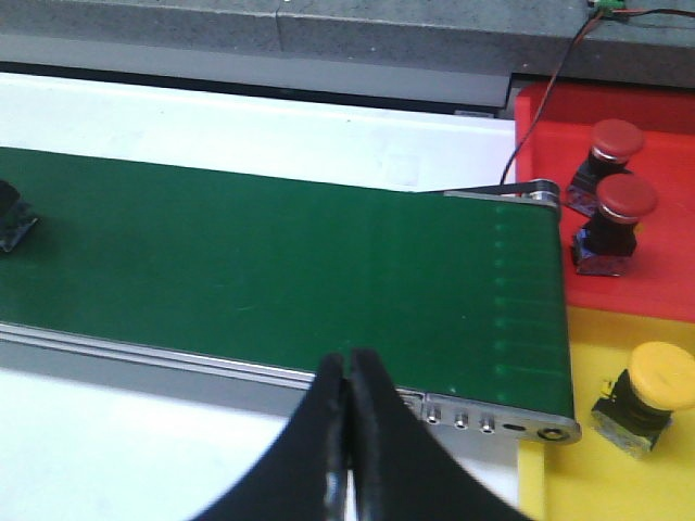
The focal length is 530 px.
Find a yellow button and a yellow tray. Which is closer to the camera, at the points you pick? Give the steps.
Yellow button: at (659, 368), depth: about 28.2 cm
Yellow tray: at (588, 480), depth: about 32.1 cm
Compare the depths: 28.2 < 32.1
Closer to the camera: yellow button
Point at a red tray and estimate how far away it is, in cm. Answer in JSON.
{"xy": [657, 288], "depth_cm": 40.2}
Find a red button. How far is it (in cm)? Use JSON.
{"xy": [626, 194], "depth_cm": 36.1}
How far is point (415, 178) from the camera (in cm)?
48.7
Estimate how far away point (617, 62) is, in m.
0.461
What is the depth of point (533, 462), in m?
0.301
